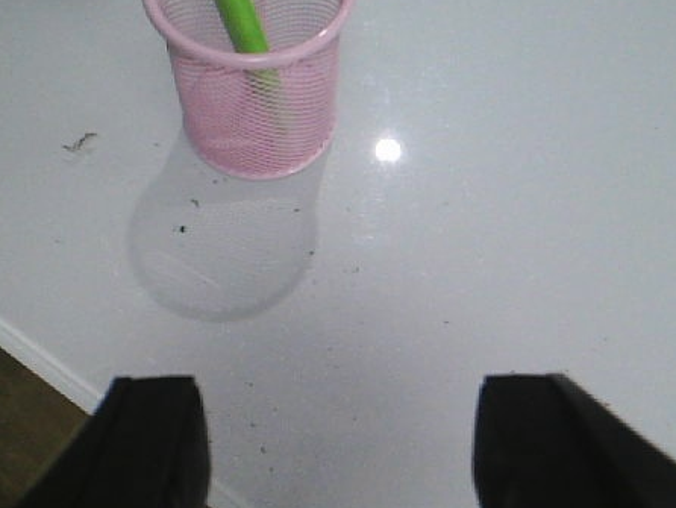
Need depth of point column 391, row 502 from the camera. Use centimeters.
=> 32.2 cm.
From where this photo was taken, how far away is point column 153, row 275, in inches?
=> 14.1 in.
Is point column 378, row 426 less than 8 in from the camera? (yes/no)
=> No.
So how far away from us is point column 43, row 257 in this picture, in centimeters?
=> 35.9 cm.
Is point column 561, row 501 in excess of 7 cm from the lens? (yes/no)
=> Yes.
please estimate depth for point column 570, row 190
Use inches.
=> 15.3 in.
